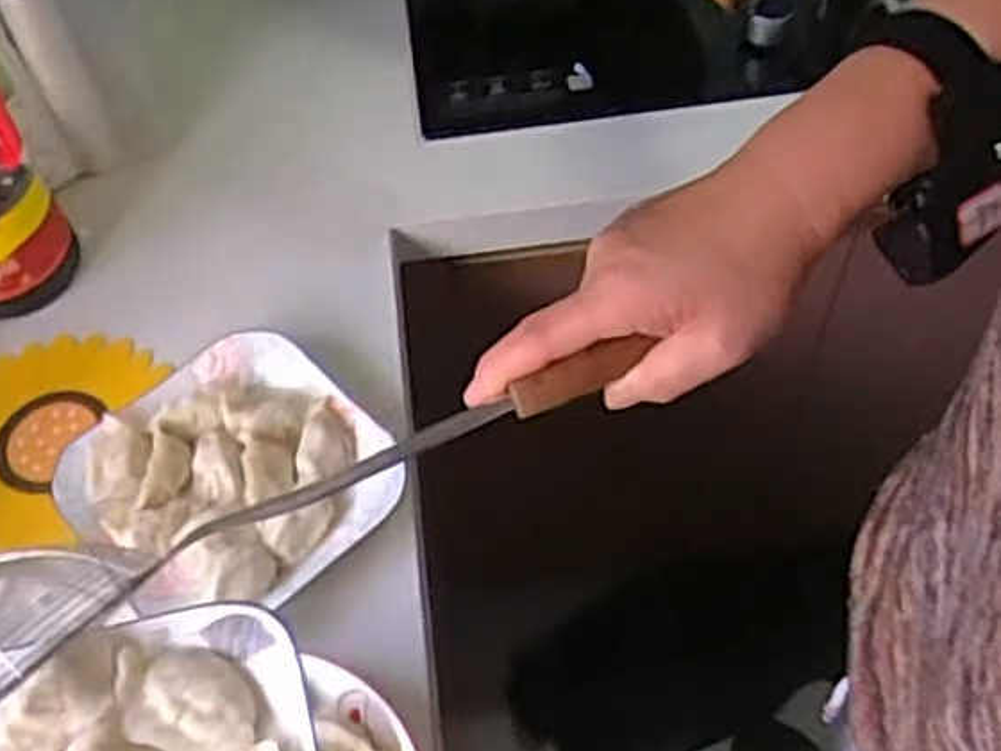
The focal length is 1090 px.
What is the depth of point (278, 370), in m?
0.70
